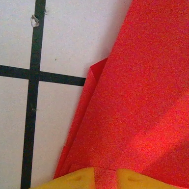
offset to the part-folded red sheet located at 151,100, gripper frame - 3 cm to the right, 3 cm up, 3 cm forward
